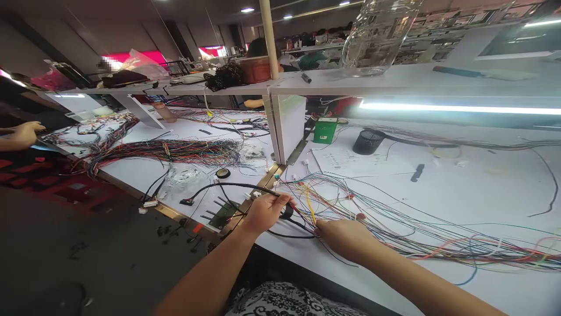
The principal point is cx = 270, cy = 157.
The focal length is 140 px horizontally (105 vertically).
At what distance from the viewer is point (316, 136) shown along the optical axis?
63.1cm

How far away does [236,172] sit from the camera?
553mm

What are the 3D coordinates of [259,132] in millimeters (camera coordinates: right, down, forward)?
(-65, -187, 794)

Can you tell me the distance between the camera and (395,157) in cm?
52.8

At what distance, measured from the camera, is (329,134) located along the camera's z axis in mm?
600

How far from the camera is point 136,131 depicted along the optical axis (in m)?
1.05

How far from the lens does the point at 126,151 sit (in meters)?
0.77

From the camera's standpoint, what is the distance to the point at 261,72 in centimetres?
35.8

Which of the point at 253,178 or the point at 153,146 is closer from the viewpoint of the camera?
the point at 253,178

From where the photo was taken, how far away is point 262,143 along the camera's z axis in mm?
689

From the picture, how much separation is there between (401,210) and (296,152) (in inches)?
16.41

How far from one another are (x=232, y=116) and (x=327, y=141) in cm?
73.2

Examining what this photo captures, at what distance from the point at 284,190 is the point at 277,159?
15.9 centimetres

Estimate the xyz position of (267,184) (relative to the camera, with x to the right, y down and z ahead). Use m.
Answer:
(-0.014, 0.130, 0.495)

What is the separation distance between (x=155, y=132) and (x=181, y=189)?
0.87 meters

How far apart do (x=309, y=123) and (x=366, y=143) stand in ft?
1.30

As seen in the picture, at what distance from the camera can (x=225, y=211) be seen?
420 millimetres

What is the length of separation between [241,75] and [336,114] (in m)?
0.68

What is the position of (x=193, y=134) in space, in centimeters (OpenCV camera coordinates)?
(-50.1, -18.8, 89.1)
